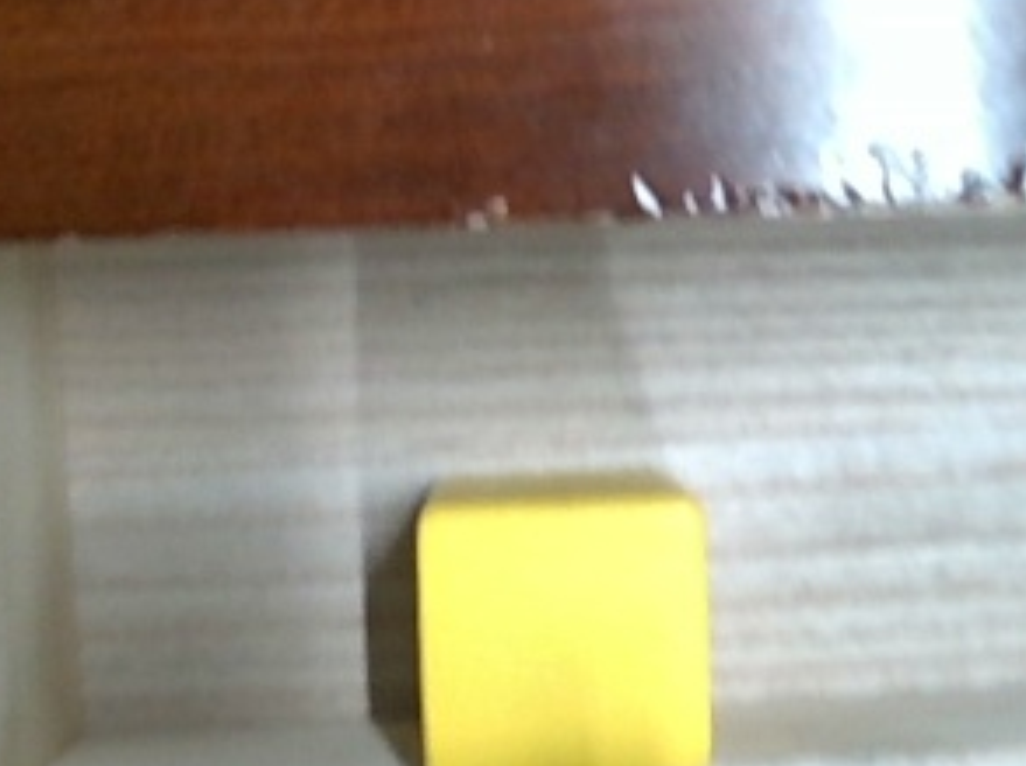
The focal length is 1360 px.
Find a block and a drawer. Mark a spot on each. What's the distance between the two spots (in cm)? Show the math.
Block: pixel (569, 631), depth ≈ 23.0 cm
Drawer: pixel (968, 456), depth ≈ 27.9 cm
Gap across the image ≈ 8.8 cm
Depth gap = 27.9 − 23.0 = 4.9 cm
Distance = √(gap across the image² + depth gap²) = √(8.8² + 4.9²) = 10.1 cm
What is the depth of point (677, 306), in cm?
27.8
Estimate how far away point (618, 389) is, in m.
0.278
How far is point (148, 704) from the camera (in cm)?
27.8
